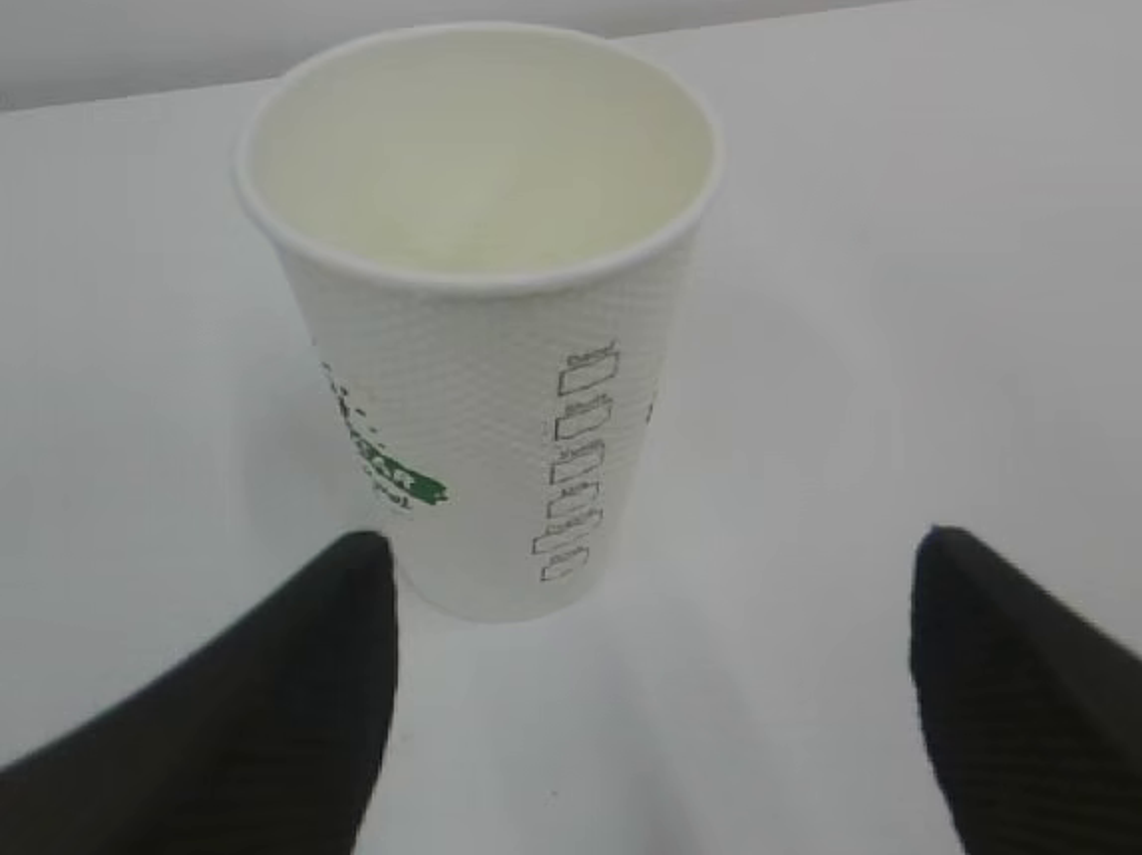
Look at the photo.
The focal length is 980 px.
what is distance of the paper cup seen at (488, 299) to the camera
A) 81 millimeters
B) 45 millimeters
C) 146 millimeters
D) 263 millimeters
C) 146 millimeters
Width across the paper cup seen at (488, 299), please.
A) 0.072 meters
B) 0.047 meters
A) 0.072 meters
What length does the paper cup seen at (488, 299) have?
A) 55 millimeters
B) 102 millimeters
B) 102 millimeters
